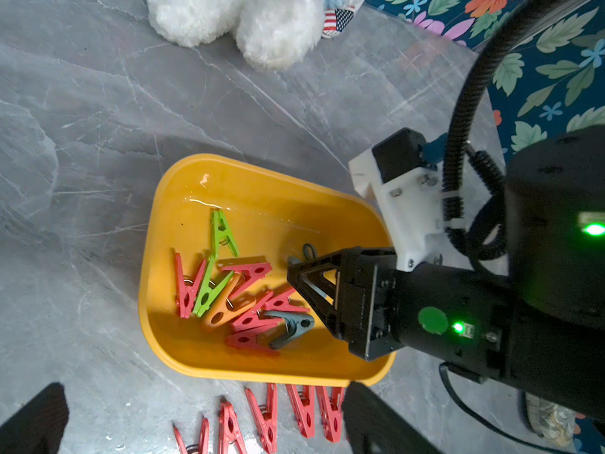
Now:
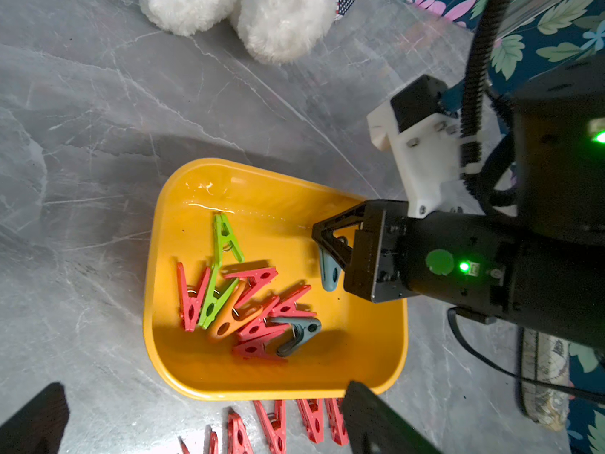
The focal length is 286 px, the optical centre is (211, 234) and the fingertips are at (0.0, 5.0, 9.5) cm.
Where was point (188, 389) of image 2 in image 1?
[177, 363]
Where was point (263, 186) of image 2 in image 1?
[259, 183]
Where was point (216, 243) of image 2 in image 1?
[213, 238]
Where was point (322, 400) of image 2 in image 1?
[312, 391]
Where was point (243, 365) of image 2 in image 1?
[235, 354]
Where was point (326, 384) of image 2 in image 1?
[315, 373]
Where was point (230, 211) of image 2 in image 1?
[228, 208]
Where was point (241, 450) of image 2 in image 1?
[232, 438]
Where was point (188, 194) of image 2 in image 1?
[186, 189]
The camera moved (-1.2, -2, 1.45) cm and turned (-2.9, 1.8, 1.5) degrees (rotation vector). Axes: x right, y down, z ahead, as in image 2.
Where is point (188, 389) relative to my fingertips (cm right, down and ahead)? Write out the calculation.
Match in image 1: (177, 363)
Lens distortion: small
Without the rotation = (177, 363) rotated by (2.9, -1.8, -1.5) degrees = (172, 347)
Disparity in y = 347 − 389 = -42 px
Pixels from centre = 347 − 234 = 113 px
Depth = (focal length × move down − pixels from centre × move ahead) ÷ disparity = (286 × (-2) − 113 × 1.45) ÷ (-42) = (-572 − 163.85) ÷ (-42) = -735.85 ÷ (-42) = 17.5 cm
Right of the camera ≈ -1.4 cm
Down from the camera ≈ 8.8 cm
Offset = (right, down, depth) − fingertips = (-1.4, 8.8, 17.5) − (0.0, 5.0, 9.5) = (-1.4, 3.8, 8.0) cm
Would closing now pinch that exact spot? no
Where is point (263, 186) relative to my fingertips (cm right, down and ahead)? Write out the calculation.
Match in image 1: (259, 183)
Lens distortion: small
Without the rotation = (259, 183) rotated by (2.9, -1.8, -1.5) degrees = (249, 167)
Disparity in y = 167 − 186 = -19 px
Pixels from centre = 167 − 234 = -67 px
Depth = (focal length × move down − pixels from centre × move ahead) ÷ disparity = (286 × (-2) − (-67) × 1.45) ÷ (-19) = (-572 − (-97.15)) ÷ (-19) = -474.85 ÷ (-19) = 25.0 cm
Right of the camera ≈ 4.5 cm
Down from the camera ≈ -4.0 cm
Offset = (right, down, depth) − fingertips = (4.5, -4.0, 25.0) − (0.0, 5.0, 9.5) = (4.5, -9.0, 15.5) cm
Would closing now pinch that exact spot? no
